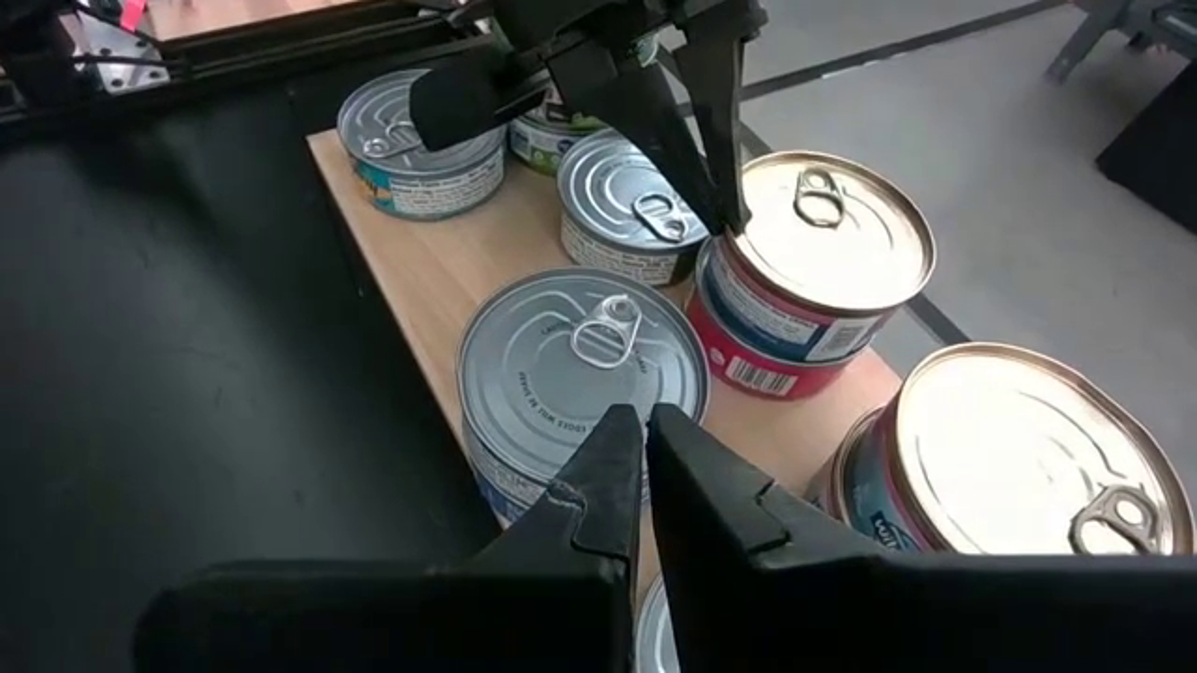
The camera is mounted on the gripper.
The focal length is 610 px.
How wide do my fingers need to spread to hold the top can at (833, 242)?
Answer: 8 cm
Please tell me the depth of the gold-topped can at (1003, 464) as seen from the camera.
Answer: 18 cm
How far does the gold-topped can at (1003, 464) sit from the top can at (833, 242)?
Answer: 10 cm
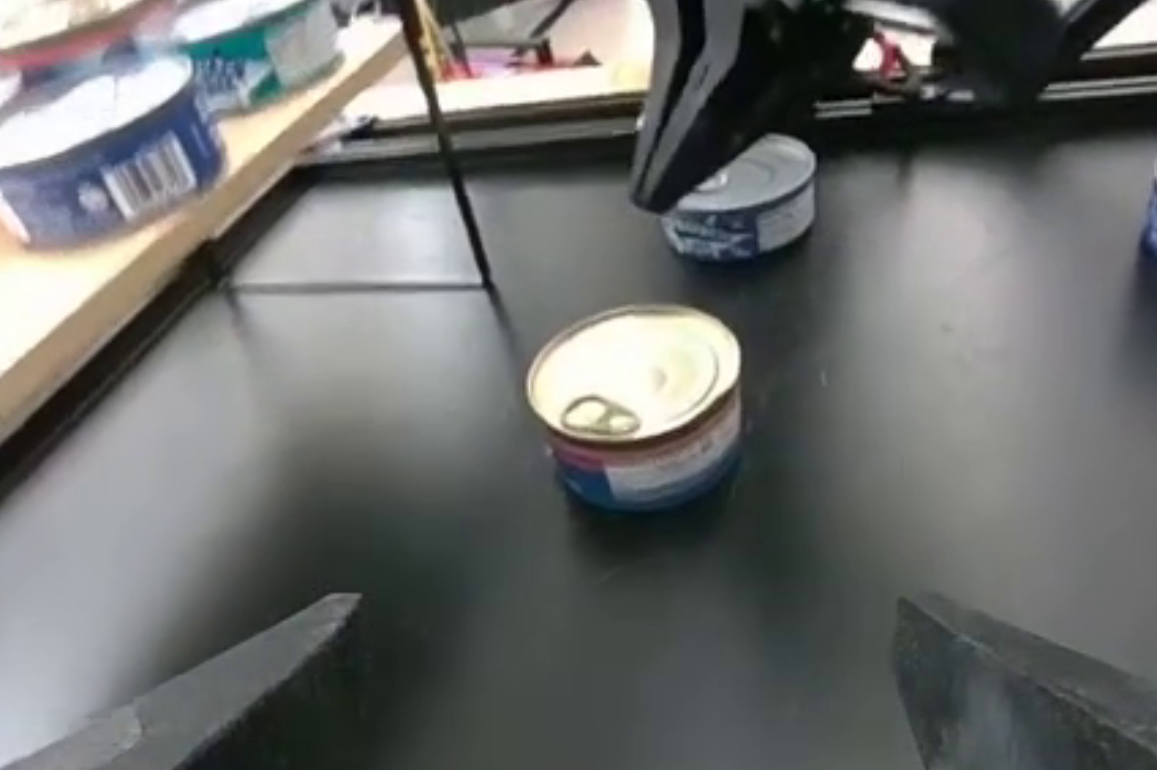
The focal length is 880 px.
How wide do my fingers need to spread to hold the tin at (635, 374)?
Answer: 8 cm
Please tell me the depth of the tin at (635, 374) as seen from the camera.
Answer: 35 cm
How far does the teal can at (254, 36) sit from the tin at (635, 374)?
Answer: 21 cm
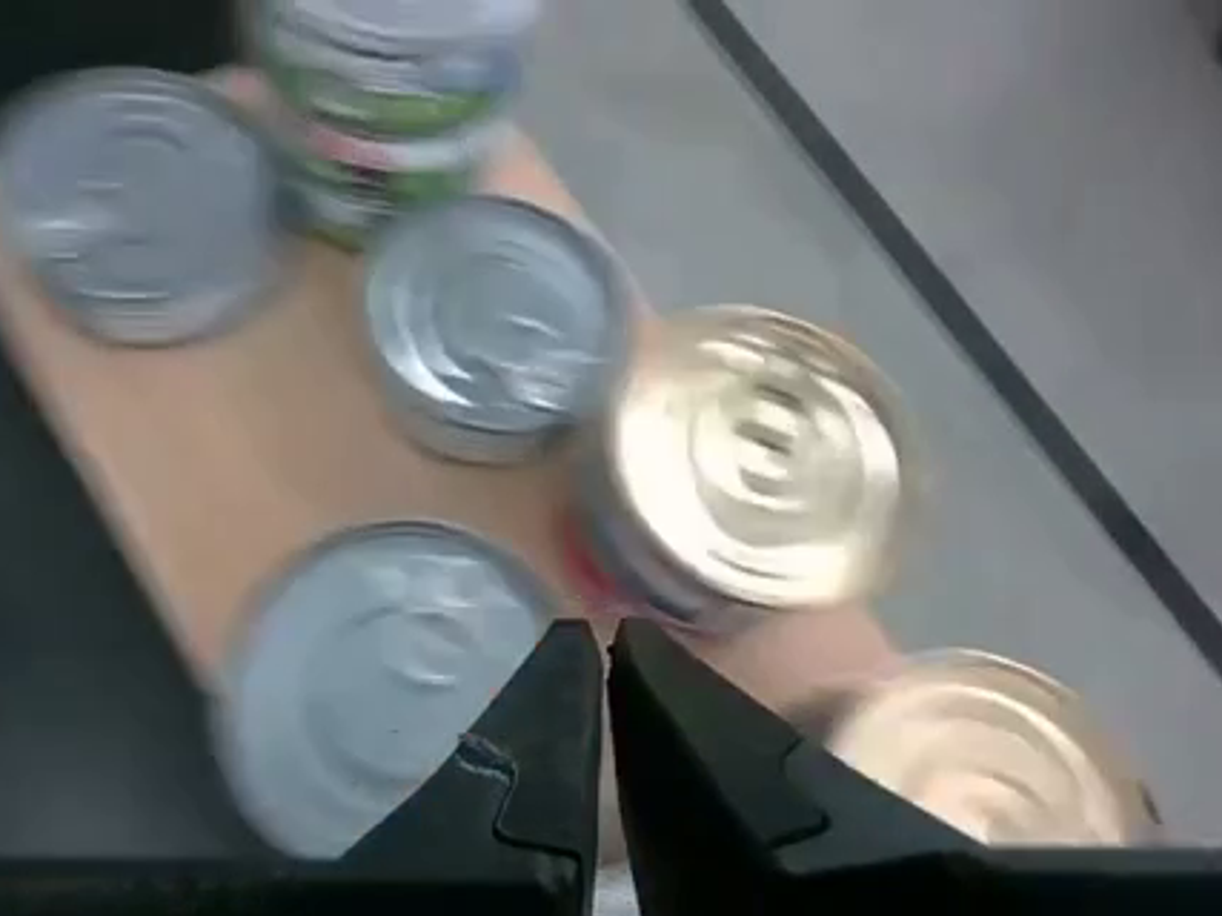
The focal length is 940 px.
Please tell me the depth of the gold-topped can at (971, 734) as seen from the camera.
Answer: 22 cm
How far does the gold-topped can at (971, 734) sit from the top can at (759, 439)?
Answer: 9 cm
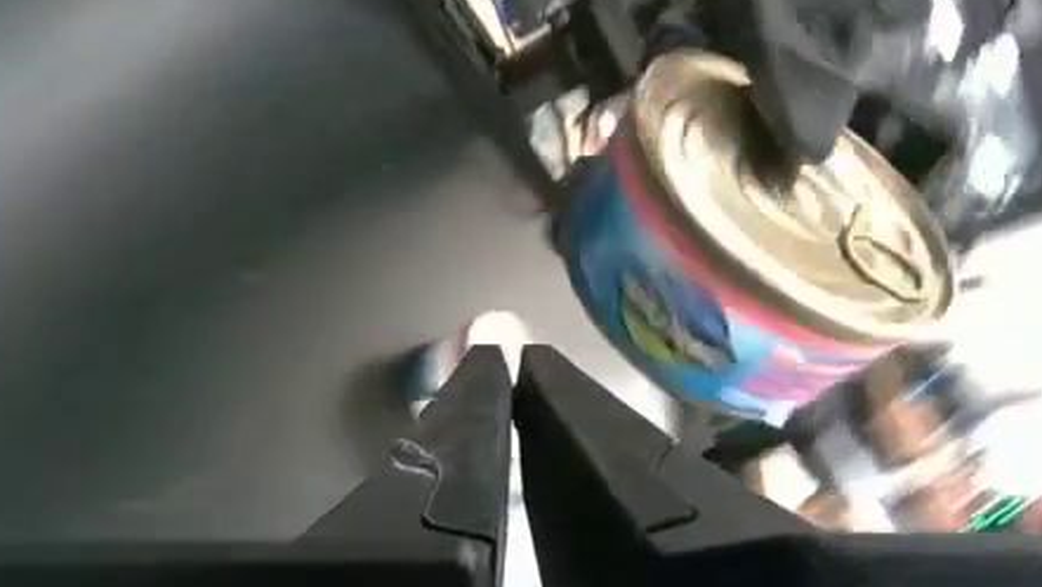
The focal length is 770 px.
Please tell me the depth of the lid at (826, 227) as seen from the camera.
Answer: 18 cm
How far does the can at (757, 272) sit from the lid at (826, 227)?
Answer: 4 cm
